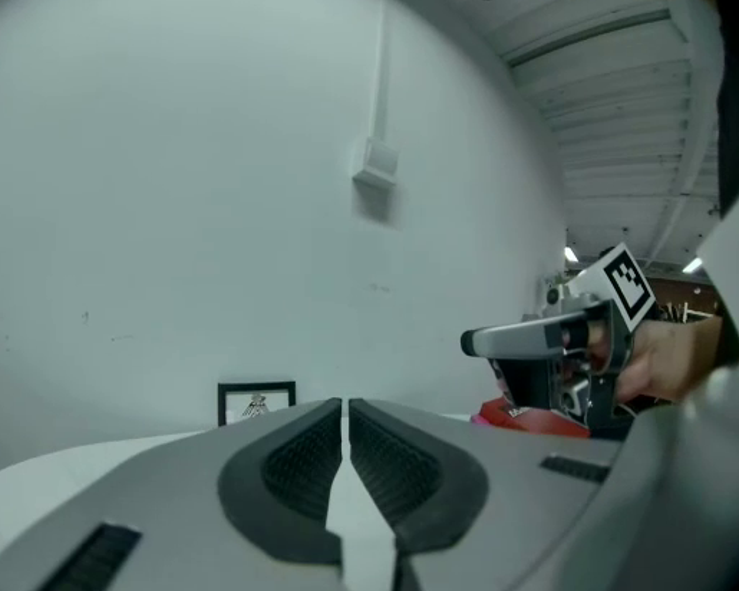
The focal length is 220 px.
the depth at the surface at x=316, y=330 in mm? 429
How far away from the viewer does the surface at x=182, y=185 sit in mm? 259
Length of the straight line joining the surface at x=511, y=218 and the surface at x=182, y=185 in mm? 1113
What's the front-to-back distance from the surface at x=368, y=316 to the surface at x=511, y=218, relative to the camera in mm? 359
For this image, determine the depth of the surface at x=514, y=181. (in mm) 862
What's the camera depth reading for the surface at x=267, y=253 in mm? 357
